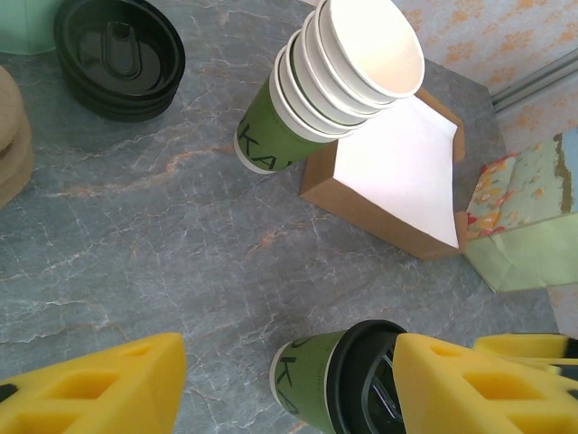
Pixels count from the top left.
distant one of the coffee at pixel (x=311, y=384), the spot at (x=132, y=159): the spot at (x=132, y=159)
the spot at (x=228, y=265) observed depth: 32.2 cm
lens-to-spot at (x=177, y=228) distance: 30.6 cm
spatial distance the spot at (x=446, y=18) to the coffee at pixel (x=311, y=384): 57.6 cm
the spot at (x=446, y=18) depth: 55.0 cm
